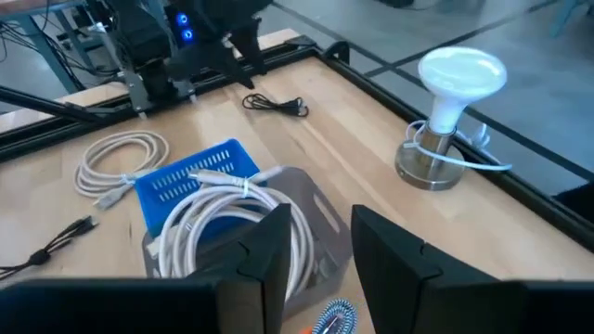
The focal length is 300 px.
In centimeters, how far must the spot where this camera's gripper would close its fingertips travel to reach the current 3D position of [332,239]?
26.3

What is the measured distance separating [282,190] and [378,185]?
165mm

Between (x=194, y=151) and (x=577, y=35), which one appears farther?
(x=577, y=35)

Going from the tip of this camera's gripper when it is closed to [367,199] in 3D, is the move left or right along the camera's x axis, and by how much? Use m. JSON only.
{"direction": "right", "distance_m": 0.091}

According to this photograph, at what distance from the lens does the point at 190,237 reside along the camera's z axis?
0.297m

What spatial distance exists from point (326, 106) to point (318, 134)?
0.084 m

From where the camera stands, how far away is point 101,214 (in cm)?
44.9

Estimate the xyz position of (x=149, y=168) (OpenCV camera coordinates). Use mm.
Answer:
(-244, 5, 504)

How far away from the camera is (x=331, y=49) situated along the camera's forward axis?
2.293 ft

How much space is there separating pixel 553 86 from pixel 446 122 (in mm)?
2271

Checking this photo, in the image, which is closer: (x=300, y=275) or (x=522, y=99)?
(x=300, y=275)

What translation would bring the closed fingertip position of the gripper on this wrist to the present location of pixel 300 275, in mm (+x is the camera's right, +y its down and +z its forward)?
(-6, 99, 215)

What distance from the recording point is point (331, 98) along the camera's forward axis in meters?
0.612

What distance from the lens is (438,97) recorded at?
0.359 m

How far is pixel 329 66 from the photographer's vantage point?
70.2 cm

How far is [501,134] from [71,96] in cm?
198.9

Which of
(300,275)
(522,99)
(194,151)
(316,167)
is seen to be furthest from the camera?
(522,99)

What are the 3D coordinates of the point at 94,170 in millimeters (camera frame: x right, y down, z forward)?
(-348, 8, 518)

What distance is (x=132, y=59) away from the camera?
1.798 feet

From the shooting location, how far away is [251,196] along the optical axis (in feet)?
1.033

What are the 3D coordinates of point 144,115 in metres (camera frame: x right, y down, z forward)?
(-0.306, -0.101, 0.609)

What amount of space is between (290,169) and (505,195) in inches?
11.98

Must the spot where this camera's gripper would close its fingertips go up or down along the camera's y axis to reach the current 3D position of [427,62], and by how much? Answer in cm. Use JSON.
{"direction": "up", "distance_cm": 14.2}

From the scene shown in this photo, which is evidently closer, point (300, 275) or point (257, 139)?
point (300, 275)

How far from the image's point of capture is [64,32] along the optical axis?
2750 mm

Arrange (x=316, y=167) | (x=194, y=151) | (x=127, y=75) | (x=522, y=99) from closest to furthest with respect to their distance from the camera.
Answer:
(x=316, y=167), (x=194, y=151), (x=127, y=75), (x=522, y=99)

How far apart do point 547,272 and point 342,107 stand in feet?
1.295
